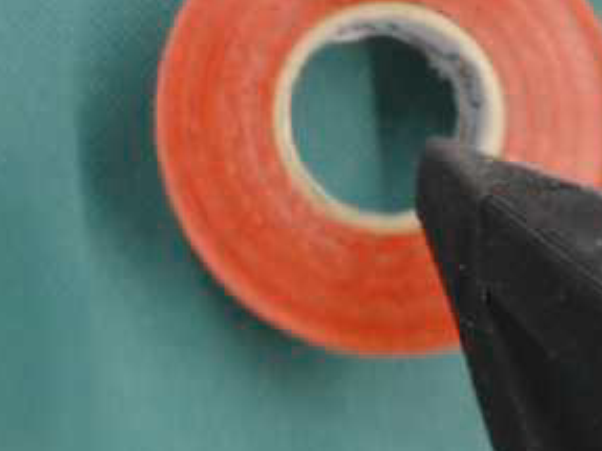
the orange tape seen at (389, 118) range from camera:
9.1 inches
3D distance between the orange tape seen at (389, 118) and point (227, 87):
1.4 inches
point (273, 252) depth from viewpoint:
8.3 inches
distance from point (376, 441) to point (160, 301):
1.7 inches
true distance point (374, 101) to point (135, 271):
2.0 inches
measured depth of point (227, 87):
8.3 inches
